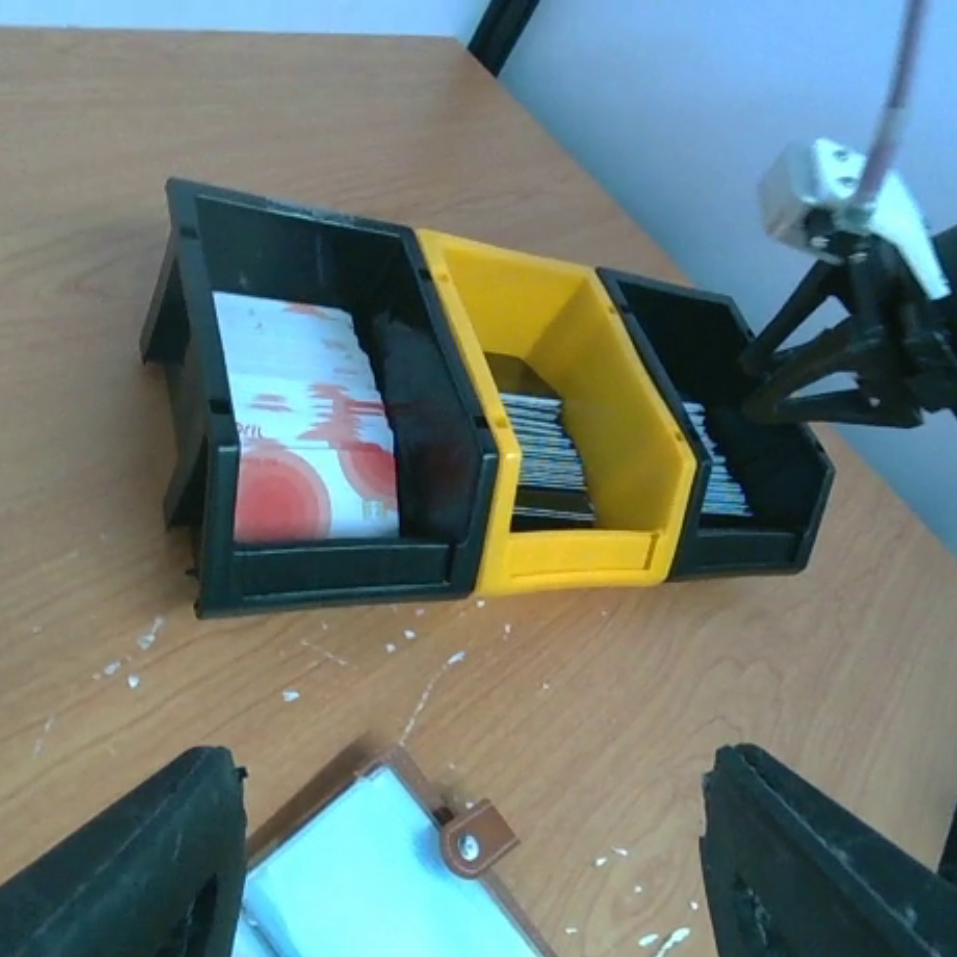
What is the current distance between the fingertips and the yellow bin @ (523, 306)?
Answer: ~15.8 inches
Is the gripper more to the left than the smooth black plastic bin @ (250, 244) is? Reply YES or NO.
Answer: NO
What's the forward offset of the smooth black plastic bin @ (250, 244) from the fingertips along the tool axis?
Answer: ~12.6 inches
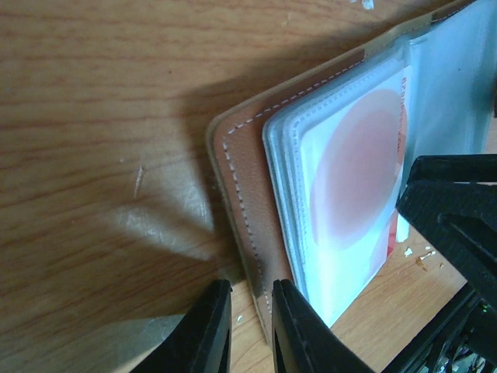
What is the current distance between the fingertips and the card holder @ (440, 46)?
Answer: ~4.4 inches
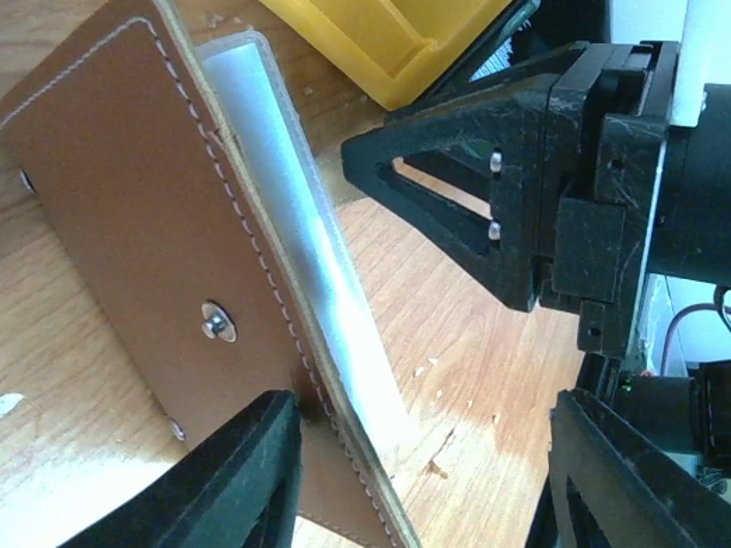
What is the current distance between the fingertips and the yellow bin @ (397, 27)?
Answer: ~5.6 inches
